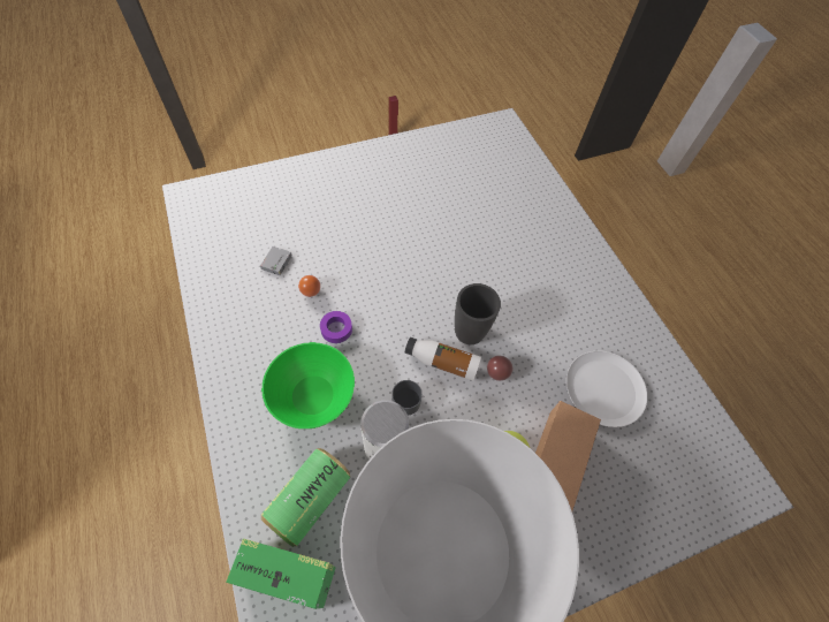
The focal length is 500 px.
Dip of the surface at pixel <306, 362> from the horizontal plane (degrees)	49
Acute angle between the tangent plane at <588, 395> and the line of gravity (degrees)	90
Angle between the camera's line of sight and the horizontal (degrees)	60
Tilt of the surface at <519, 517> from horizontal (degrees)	77
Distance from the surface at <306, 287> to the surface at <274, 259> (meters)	0.11
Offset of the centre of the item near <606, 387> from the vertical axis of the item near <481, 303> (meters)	0.25
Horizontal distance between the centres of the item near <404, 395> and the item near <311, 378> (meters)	0.15
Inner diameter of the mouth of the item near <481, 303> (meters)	0.06
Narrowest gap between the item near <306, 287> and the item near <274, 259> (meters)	0.05
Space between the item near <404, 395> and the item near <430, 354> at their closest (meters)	0.04
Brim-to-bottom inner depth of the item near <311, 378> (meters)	0.05
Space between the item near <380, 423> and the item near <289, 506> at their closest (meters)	0.04
